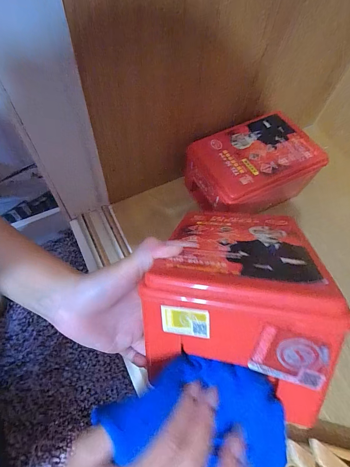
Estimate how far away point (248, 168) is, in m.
0.432
